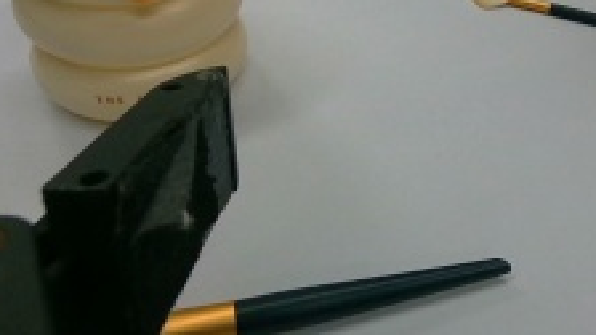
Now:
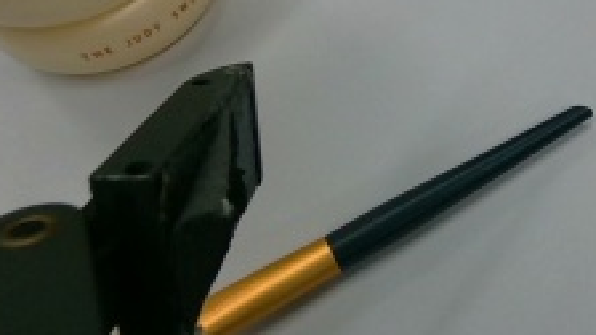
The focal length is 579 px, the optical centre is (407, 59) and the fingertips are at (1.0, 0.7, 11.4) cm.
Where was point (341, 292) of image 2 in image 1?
out of view
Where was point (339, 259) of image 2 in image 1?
[239, 325]
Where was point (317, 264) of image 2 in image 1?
[216, 322]
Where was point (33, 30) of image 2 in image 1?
[67, 64]
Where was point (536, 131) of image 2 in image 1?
[455, 269]
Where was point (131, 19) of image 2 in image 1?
[149, 82]
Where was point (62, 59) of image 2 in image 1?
[79, 97]
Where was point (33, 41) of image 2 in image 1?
[62, 73]
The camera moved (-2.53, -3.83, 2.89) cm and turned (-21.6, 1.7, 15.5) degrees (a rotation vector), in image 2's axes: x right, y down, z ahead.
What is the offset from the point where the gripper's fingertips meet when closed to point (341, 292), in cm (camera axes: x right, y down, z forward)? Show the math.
In image 1: out of view, so can't triangulate
Depth by eye ≈ 18.7 cm
Right of the camera = (x − centre x) × depth ÷ focal length = (341 − 407) × 18.7 ÷ 579 = -2.1 cm
Down from the camera = (y − centre y) × depth ÷ focal length = (292 − 59) × 18.7 ÷ 579 = 7.5 cm
Offset = (right, down, depth) − fingertips = (-2.1, 7.5, 18.7) − (1.0, 0.7, 11.4) = (-3.1, 6.8, 7.3) cm
Would the fingertips close on that exact spot? no
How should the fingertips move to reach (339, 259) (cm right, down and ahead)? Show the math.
In image 1: (239, 325)
Lens distortion: small
Corrected for the turn = (239, 325) rotated by (21.6, -1.7, -15.5) degrees = (281, 126)
Shift in y = 126 − 259 = -133 px
Pixels from centre = 126 − 59 = 67 px
Depth = (focal length × move down − pixels from centre × move ahead) ÷ shift = (579 × (-3.83) − 67 × 2.89) ÷ (-133) = (-2217.57 − 193.63) ÷ (-133) = -2411.2 ÷ (-133) = 18.1 cm
Right of the camera = (x − centre x) × depth ÷ focal length = (339 − 407) × 18.1 ÷ 579 = -2.1 cm
Down from the camera = (y − centre y) × depth ÷ focal length = (259 − 59) × 18.1 ÷ 579 = 6.3 cm
Offset = (right, down, depth) − fingertips = (-2.1, 6.3, 18.1) − (1.0, 0.7, 11.4) = (-3.1, 5.6, 6.7) cm
Would the fingertips close on that exact spot? no
